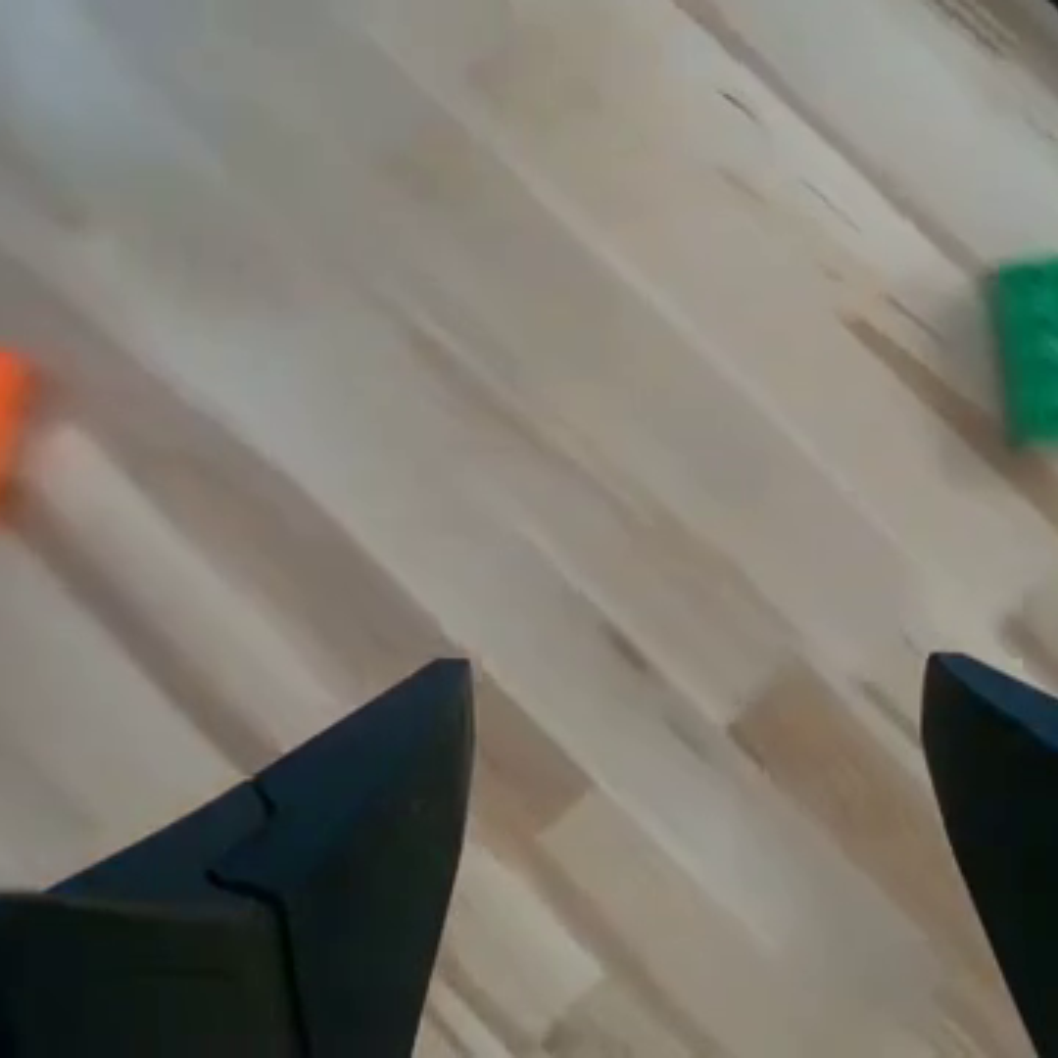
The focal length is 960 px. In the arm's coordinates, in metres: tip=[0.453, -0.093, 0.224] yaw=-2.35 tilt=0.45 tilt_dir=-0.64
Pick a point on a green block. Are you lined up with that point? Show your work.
Green block: pixel (1047, 304)
Spot straight below the gripper: (691, 638)
Offset right in the image ~ 0.120 m
Offset up in the image ~ 0.113 m
Image right, in the arm's axes = (cos(yaw), sin(yaw)) = (cos(-2.35), sin(-2.35)) = (-0.703, -0.711)
Image up, in the arm's axes = (-sin(yaw), cos(yaw)) = (0.711, -0.703)
Move = offset right * image right + offset up * image up = 0.120 * (-0.703, -0.711) + 0.113 * (0.711, -0.703) = (-0.004, -0.165) m
New position = tip + move = (0.453, -0.093) + (-0.004, -0.165) = (0.449, -0.258) m
Distance to move = sqrt((-0.004)**2 + (-0.165)**2) = 0.165 m
Lined up (within 0.02 m)? 0.165 >= 0.02, so no
